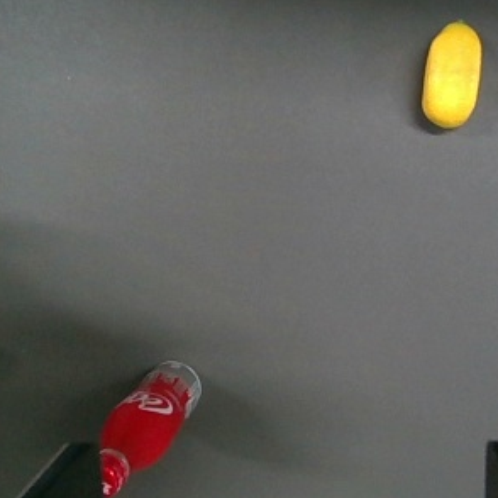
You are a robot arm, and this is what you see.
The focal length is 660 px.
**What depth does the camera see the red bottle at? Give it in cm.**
49

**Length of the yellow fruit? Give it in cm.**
9

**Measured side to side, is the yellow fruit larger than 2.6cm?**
yes

